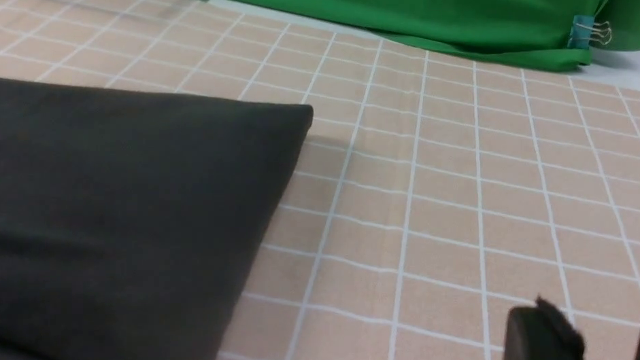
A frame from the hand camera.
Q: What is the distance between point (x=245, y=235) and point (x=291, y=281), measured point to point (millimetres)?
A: 46mm
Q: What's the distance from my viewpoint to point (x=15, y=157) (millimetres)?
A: 391mm
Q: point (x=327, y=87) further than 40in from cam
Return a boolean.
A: false
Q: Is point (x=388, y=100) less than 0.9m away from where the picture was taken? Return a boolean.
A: true
